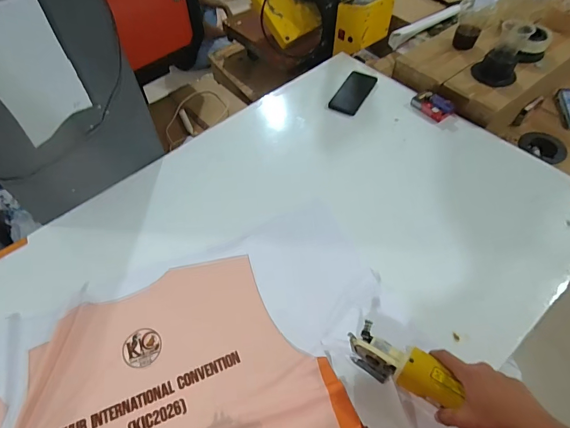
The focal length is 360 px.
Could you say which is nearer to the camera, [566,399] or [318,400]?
[318,400]

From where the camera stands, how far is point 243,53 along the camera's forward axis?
1.379m

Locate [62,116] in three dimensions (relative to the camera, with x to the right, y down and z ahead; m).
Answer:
(-0.407, -0.177, 0.624)

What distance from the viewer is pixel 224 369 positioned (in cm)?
60.5

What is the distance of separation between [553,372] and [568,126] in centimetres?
95.0

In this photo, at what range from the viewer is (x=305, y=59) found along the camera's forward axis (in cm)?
123.7

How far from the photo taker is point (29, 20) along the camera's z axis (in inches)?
21.44

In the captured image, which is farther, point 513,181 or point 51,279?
point 513,181

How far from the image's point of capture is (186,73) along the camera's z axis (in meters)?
2.310

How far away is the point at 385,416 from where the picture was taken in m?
0.559

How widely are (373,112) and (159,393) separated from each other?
31.71 inches

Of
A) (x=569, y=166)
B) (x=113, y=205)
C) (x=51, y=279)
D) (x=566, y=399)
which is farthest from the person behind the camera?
(x=566, y=399)

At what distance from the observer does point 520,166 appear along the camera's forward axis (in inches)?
32.55

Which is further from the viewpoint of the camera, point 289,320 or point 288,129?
point 288,129

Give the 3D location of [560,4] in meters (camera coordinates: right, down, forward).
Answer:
(0.809, -0.619, 1.105)

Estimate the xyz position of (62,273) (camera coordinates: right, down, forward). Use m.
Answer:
(-0.447, 0.120, 0.685)

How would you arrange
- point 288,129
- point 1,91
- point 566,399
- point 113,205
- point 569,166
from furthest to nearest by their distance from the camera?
point 566,399, point 569,166, point 288,129, point 113,205, point 1,91

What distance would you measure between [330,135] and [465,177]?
33.4 centimetres

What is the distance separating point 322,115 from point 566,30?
2.623 ft

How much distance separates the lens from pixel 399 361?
1.747ft

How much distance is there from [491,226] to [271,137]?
54.0 cm

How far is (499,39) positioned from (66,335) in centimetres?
125.1

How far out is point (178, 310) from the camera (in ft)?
2.114
